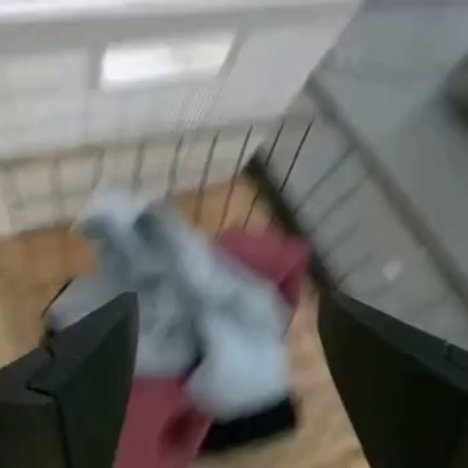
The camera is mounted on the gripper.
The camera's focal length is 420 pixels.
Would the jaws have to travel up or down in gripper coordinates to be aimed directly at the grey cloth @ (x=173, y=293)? down
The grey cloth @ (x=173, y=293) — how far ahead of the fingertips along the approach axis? 12.9 cm
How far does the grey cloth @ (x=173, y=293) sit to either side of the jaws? 1.8 cm to the left
